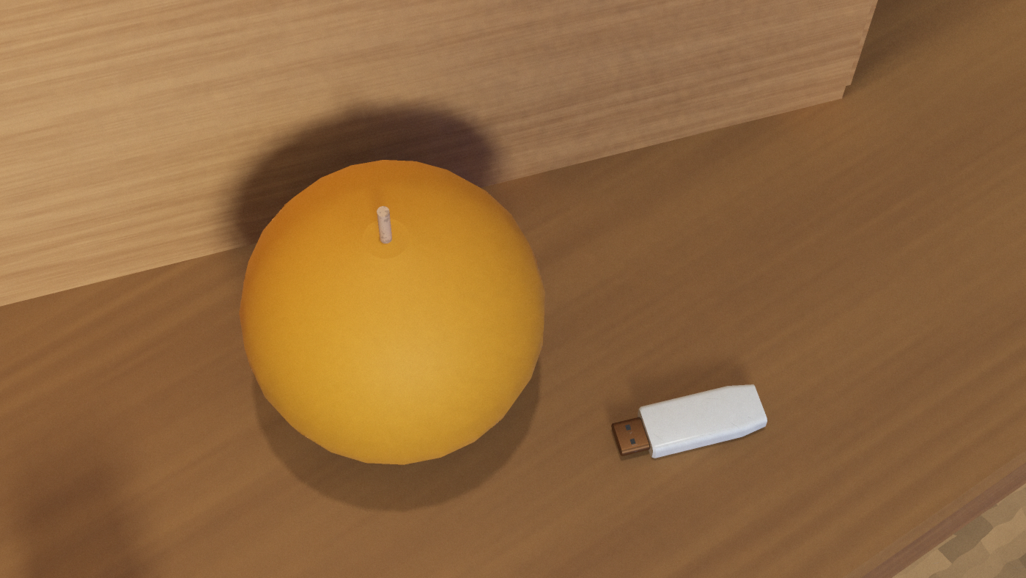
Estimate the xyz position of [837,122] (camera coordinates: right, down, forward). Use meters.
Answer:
(0.085, -0.043, 0.415)

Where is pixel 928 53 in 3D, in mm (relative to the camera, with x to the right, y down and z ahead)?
(112, -63, 427)

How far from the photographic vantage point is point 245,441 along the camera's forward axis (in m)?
0.368

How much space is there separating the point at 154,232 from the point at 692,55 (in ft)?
0.444

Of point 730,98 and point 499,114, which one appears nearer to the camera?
point 499,114

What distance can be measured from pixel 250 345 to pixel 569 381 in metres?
0.080

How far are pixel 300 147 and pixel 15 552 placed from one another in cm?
11.1

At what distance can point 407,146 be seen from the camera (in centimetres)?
37.9

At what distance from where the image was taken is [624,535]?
35.8 centimetres

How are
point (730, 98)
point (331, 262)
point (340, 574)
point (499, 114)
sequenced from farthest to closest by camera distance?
1. point (730, 98)
2. point (499, 114)
3. point (340, 574)
4. point (331, 262)

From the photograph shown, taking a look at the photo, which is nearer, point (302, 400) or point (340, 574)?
point (302, 400)

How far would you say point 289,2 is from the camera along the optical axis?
1.062 feet

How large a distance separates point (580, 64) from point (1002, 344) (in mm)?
122

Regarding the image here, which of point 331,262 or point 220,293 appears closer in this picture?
point 331,262

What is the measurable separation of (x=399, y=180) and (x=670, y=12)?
0.257 ft

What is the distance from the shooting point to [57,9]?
306mm

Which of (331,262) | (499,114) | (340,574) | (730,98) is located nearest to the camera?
(331,262)

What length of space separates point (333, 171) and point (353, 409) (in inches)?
3.00

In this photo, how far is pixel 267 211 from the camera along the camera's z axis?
1.262 feet

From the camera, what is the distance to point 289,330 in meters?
0.324

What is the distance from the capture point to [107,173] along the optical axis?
0.353 meters

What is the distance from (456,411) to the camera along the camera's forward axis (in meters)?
0.329

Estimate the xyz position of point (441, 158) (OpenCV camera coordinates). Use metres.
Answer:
(-0.017, -0.032, 0.387)
